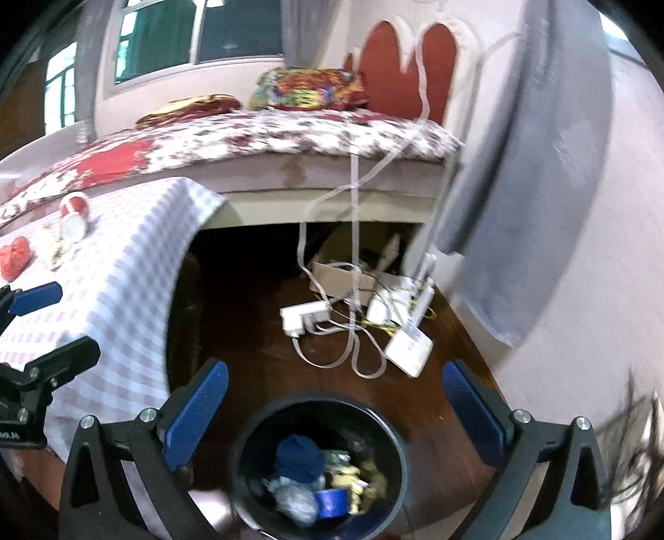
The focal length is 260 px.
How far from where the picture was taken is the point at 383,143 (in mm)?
541

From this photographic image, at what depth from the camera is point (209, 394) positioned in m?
0.09

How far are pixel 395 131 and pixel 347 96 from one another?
0.75 metres

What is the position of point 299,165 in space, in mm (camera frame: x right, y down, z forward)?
(-85, -285, 548)

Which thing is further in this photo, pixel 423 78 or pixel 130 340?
pixel 423 78

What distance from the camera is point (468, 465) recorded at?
1.508 feet

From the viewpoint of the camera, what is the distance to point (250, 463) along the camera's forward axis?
0.32 metres

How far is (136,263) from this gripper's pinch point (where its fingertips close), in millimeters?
301

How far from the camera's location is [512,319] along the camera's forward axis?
1.117 ft

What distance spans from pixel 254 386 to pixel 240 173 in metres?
0.52

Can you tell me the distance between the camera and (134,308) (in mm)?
241

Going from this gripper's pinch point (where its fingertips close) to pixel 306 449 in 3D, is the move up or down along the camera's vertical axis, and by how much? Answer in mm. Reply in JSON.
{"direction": "down", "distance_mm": 262}

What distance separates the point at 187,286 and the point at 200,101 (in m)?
0.90

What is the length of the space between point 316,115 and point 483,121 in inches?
24.85

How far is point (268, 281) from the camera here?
2.857 ft

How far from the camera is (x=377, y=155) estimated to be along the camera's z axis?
1.830 ft

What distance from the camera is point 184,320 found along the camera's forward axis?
0.59 meters

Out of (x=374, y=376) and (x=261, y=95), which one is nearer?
(x=374, y=376)

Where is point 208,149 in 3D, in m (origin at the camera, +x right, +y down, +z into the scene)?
(-0.283, -0.306, 0.458)

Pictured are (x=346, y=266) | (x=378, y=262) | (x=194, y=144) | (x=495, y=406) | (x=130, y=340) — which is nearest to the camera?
(x=495, y=406)

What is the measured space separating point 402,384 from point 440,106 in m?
0.82

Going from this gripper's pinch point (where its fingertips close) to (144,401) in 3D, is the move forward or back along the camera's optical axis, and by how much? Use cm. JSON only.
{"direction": "forward", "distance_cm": 5.5}

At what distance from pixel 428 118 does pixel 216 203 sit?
0.67 metres

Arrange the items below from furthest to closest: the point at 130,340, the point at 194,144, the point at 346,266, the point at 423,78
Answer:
1. the point at 346,266
2. the point at 423,78
3. the point at 194,144
4. the point at 130,340

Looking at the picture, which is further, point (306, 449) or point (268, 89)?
point (268, 89)

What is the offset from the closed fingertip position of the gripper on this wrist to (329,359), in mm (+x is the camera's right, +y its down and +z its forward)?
(-17, 162, 544)

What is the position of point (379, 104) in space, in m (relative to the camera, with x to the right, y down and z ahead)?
(0.204, -0.828, 0.932)
